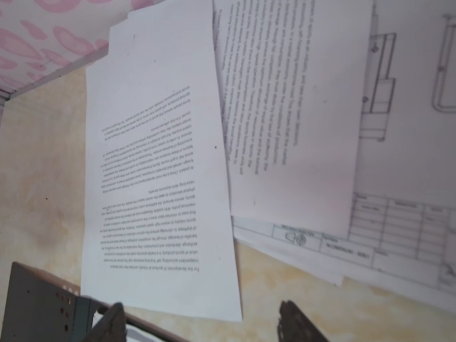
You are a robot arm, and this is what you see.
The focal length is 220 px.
Prompt: If the camera panned left, would the technical drawing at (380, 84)'s distance from the centre of the view grow?
Response: Yes

Prompt: Which thirds line could the technical drawing reach without crossing the centre of the frame: right or left?
Response: Right

